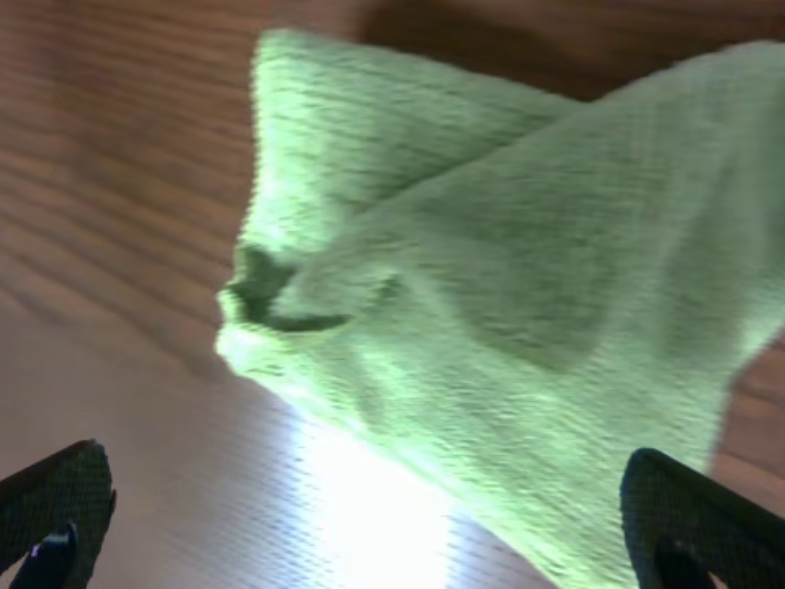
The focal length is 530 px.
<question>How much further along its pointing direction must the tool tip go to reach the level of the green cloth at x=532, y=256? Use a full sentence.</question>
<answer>The forward offset of the green cloth at x=532, y=256 from the gripper's fingertips along the gripper's axis is 1.2 in.</answer>
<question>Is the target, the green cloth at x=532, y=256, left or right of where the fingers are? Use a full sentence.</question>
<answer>Relative to the end effector, the green cloth at x=532, y=256 falls on the right.</answer>
